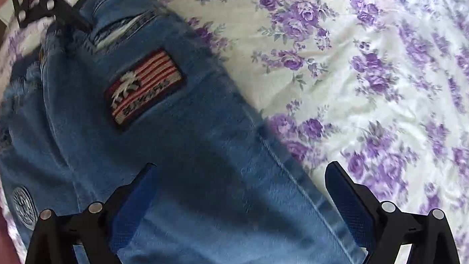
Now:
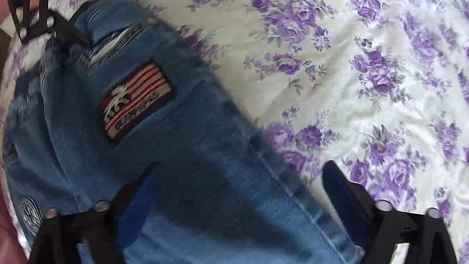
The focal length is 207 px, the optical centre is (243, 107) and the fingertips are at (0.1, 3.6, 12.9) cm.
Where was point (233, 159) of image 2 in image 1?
[241, 146]
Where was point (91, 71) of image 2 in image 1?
[97, 56]
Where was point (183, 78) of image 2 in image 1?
[194, 68]
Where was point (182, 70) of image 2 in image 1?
[192, 61]
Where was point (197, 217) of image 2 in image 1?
[205, 201]
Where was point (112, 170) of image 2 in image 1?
[119, 156]
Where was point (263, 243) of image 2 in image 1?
[267, 228]
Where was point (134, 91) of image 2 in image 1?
[144, 78]
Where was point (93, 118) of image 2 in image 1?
[98, 104]
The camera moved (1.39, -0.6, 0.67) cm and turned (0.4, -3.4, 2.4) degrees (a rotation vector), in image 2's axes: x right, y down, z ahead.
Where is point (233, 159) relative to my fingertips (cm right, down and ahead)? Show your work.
Same point in image 1: (241, 146)
Lens distortion: small
Corrected for the turn = (241, 146) rotated by (-0.4, 3.4, -2.4) degrees = (255, 147)
Shift in x = 255 - 233 = 22 px
Pixels from centre = 255 - 243 = 12 px
Depth = (focal length * move right - pixels from centre * move ahead) / shift = (207 * 1.39 - 12 * 0.67) / 22 = (287.73 - 8.04) / 22 = 279.69 / 22 = 12.7 cm
Right of the camera = (x - centre x) * depth / focal length = (233 - 243) * 12.7 / 207 = -0.6 cm
Down from the camera = (y - centre y) * depth / focal length = (159 - 107) * 12.7 / 207 = 3.2 cm
Offset = (right, down, depth) - fingertips = (-0.6, 3.2, 12.7) - (0.1, 3.6, 12.9) = (-0.7, -0.4, -0.2) cm
If I closed now, would that point be between the fingertips? yes
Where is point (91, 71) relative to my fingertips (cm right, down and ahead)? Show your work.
Same point in image 1: (97, 56)
Lens distortion: too large to triangulate
Depth by eye: about 14.5 cm
Right of the camera: about -13.5 cm
Down from the camera: about -3.2 cm
Offset = (right, down, depth) - fingertips = (-13.5, -3.2, 14.5) - (0.1, 3.6, 12.9) = (-13.6, -6.8, 1.6) cm
If I closed now, would that point be between the fingertips? no
